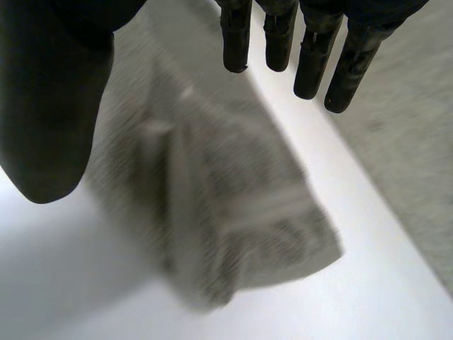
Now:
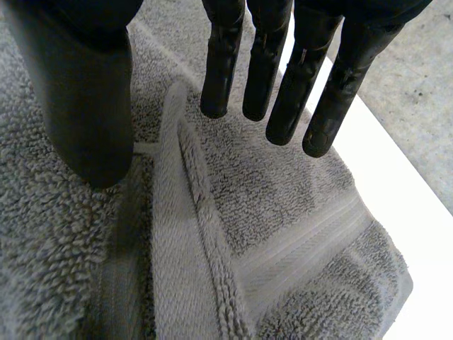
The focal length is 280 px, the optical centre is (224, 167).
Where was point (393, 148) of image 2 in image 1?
[353, 166]
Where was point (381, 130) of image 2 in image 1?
[345, 151]
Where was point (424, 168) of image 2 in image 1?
[379, 185]
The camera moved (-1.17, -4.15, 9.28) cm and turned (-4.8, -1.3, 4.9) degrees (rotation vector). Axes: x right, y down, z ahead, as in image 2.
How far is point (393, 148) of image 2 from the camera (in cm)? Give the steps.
Same point in image 1: (353, 166)
Lens distortion: small
Without the rotation = (353, 166) rotated by (4.8, 1.3, -4.9) degrees = (360, 131)
Parallax in x = 360 - 393 = -33 px
Pixels from centre = 360 - 224 = 136 px
Depth = (focal length * move right - pixels from centre * move ahead) / parallax = (280 * (-1.17) - 136 * 9.28) / (-33) = (-327.6 - 1262.08) / (-33) = -1589.68 / (-33) = 48.2 cm
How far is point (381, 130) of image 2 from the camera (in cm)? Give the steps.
Same point in image 1: (345, 151)
Lens distortion: small
Without the rotation = (345, 151) rotated by (4.8, 1.3, -4.9) degrees = (351, 116)
Parallax in x = 351 - 381 = -30 px
Pixels from centre = 351 - 224 = 127 px
Depth = (focal length * move right - pixels from centre * move ahead) / parallax = (280 * (-1.17) - 127 * 9.28) / (-30) = (-327.6 - 1178.56) / (-30) = -1506.16 / (-30) = 50.2 cm
